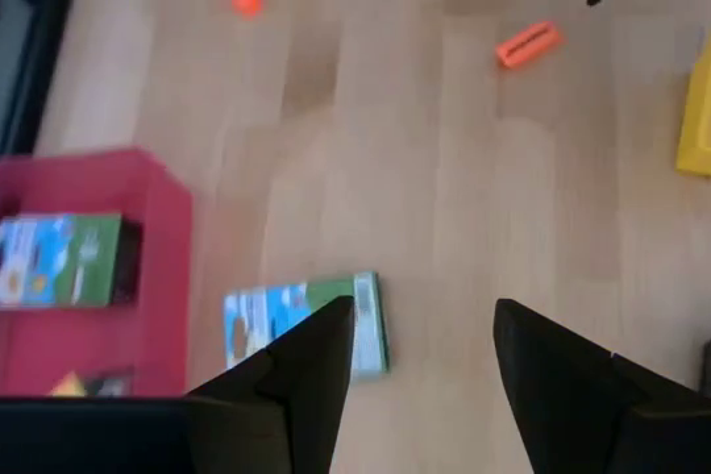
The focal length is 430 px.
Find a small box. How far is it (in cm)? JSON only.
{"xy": [65, 256], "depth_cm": 34.3}
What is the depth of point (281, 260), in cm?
35.4
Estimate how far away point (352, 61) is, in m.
0.387
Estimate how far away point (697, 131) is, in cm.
28.8
